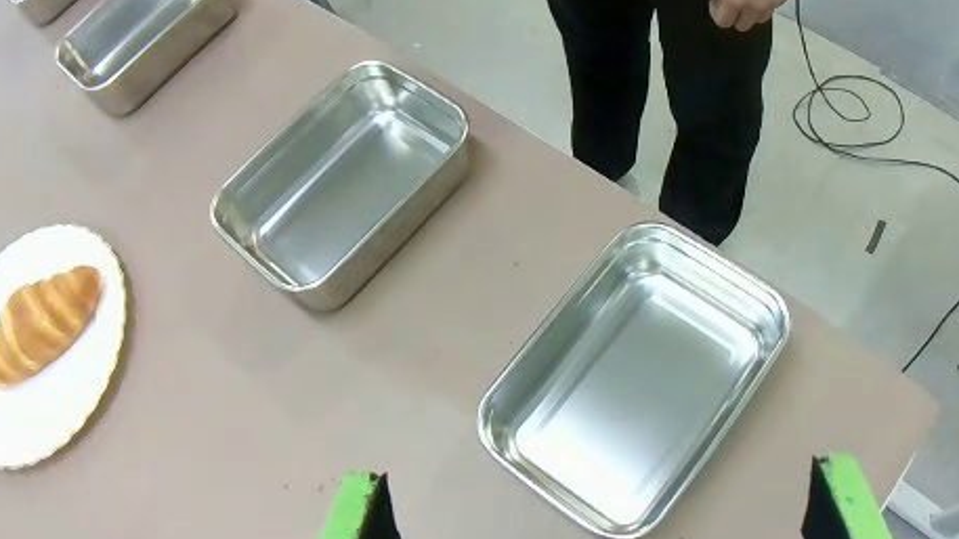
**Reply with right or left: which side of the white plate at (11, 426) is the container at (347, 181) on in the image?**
right

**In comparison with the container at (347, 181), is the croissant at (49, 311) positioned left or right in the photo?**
left

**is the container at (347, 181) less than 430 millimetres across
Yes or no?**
yes

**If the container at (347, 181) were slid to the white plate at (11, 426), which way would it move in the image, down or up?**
down

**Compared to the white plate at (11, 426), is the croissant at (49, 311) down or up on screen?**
up

